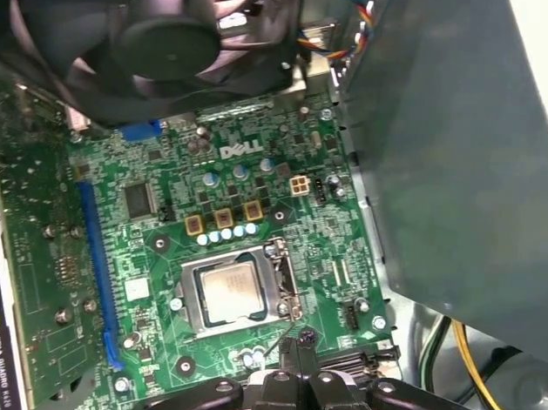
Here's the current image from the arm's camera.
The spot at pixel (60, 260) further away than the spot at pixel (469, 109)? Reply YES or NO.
YES
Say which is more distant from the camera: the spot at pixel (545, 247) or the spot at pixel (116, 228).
the spot at pixel (116, 228)
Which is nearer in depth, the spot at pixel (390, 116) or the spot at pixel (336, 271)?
the spot at pixel (390, 116)
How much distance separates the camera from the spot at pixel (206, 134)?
0.211 meters
